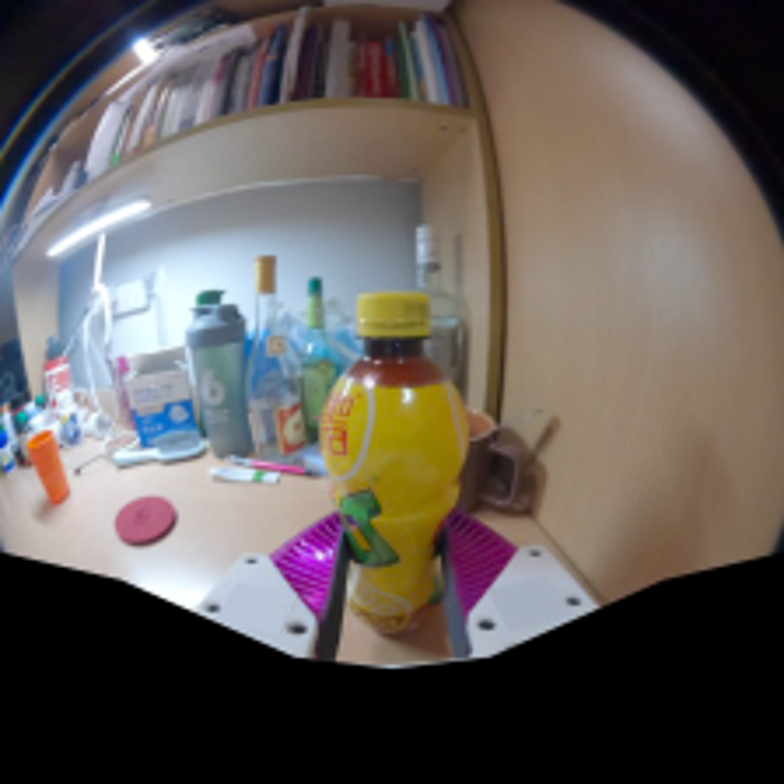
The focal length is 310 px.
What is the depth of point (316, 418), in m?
0.433
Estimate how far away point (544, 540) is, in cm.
24.5
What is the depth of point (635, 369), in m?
0.157
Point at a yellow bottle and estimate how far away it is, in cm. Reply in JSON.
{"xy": [393, 425], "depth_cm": 9.3}
